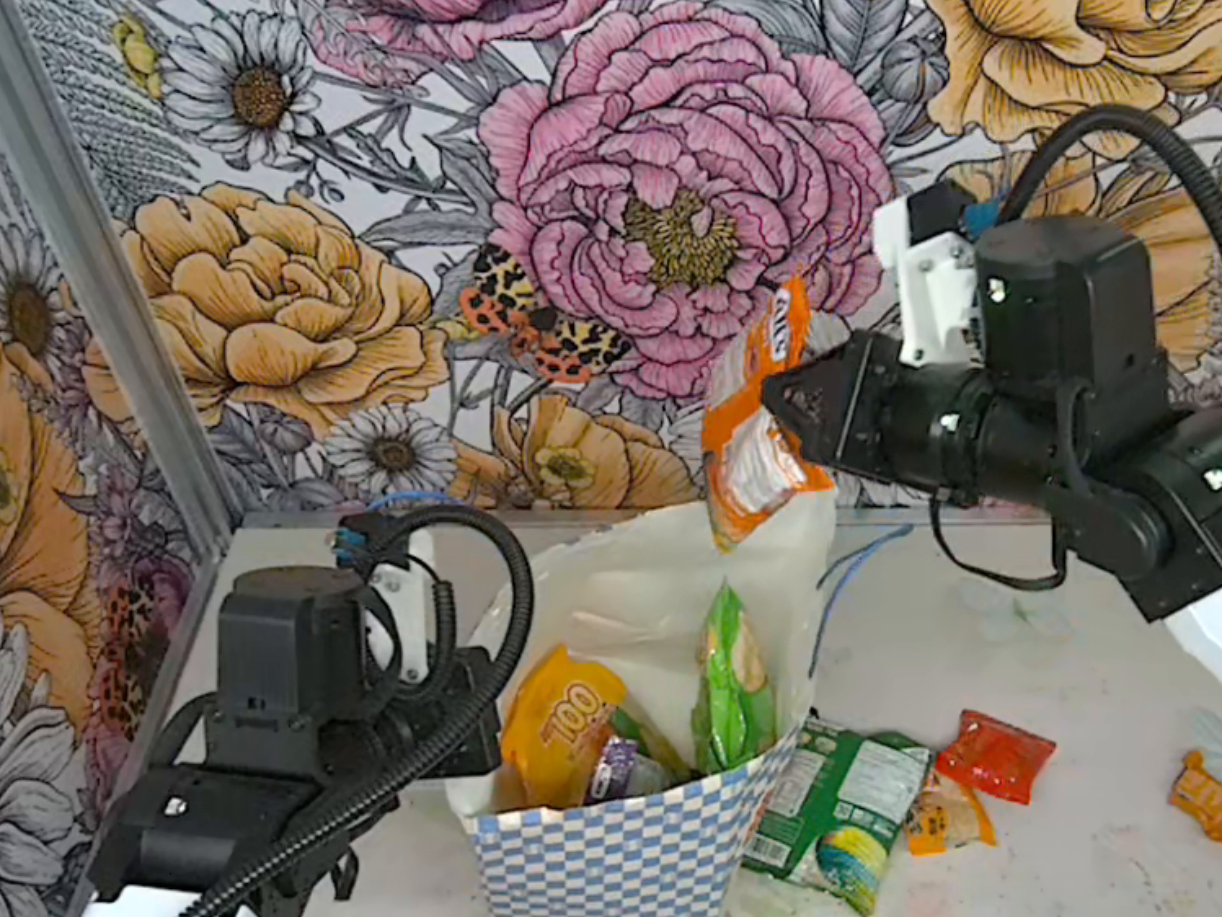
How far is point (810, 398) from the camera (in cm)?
116.3
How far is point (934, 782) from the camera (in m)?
1.017
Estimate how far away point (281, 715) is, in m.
0.544
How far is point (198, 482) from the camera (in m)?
1.191
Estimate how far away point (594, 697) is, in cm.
95.5
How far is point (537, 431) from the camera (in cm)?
118.6
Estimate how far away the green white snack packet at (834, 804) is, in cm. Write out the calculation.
Endpoints: (801, 880), (867, 729)
Physical size ≈ 13.4 cm
Apparent size = √((867 - 801)² + (880 - 729)²) = 165 px
Focal length ≈ 1240 px
Depth = focal length × physical size / apparent size = 1240 × 13.4 / 165 = 100.7 cm
